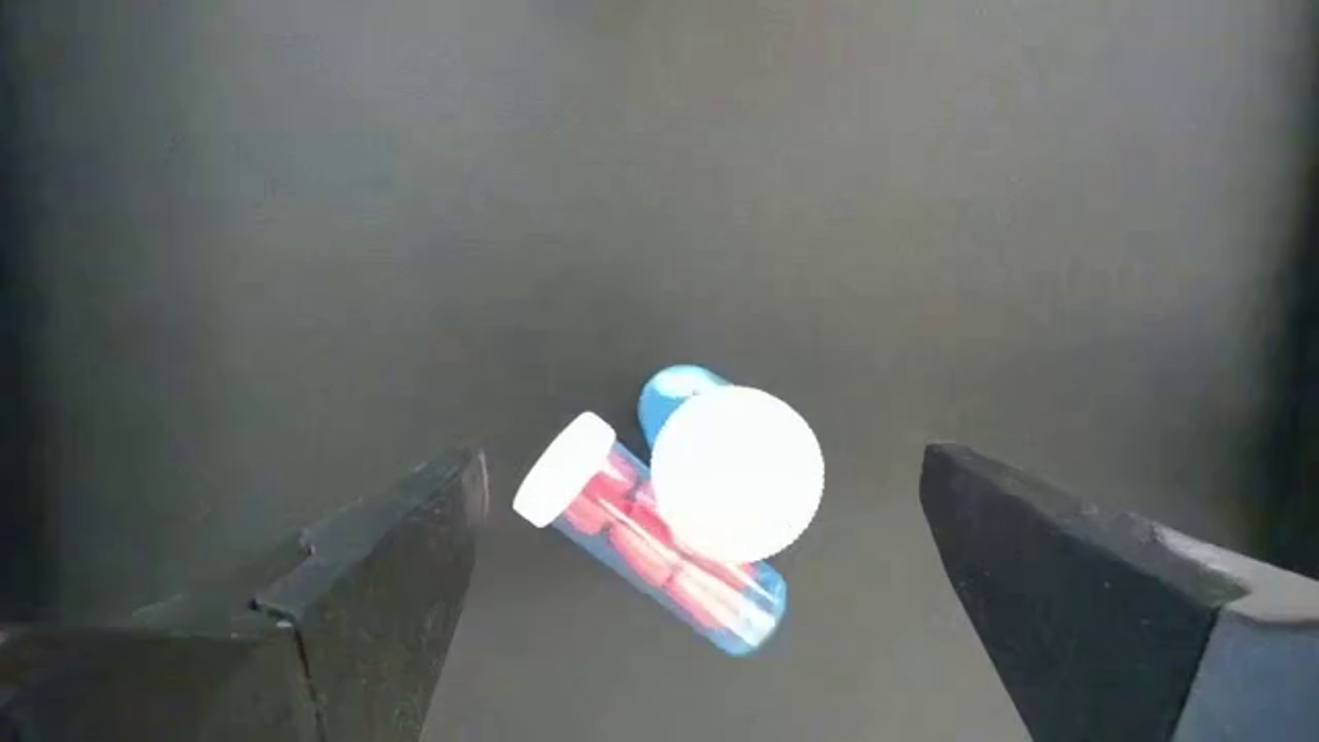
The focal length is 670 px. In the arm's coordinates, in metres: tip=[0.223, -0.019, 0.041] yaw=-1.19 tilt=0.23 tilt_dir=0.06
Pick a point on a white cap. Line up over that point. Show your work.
White cap: at (734, 456)
Where the gripper would land: (711, 466)
Error right in the picture ~ 0.005 m
Error up in the picture ~ 0.002 m
Picture right, in the arm's axes = (cos(yaw), sin(yaw)) = (cos(-1.19), sin(-1.19)) = (0.372, -0.928)
Picture up, in the arm's axes = (-sin(yaw), cos(yaw)) = (0.928, 0.372)
Move = error right * picture right + error up * picture up = 0.005 * (0.372, -0.928) + 0.002 * (0.928, 0.372) = (0.004, -0.004) m
Target = tip + move = (0.223, -0.019) + (0.004, -0.004) = (0.227, -0.023) m
Distance to move = sqrt(0.004**2 + (-0.004)**2) = 0.006 m
Already lined up (within 0.02 m)? 0.006 < 0.02, so yes
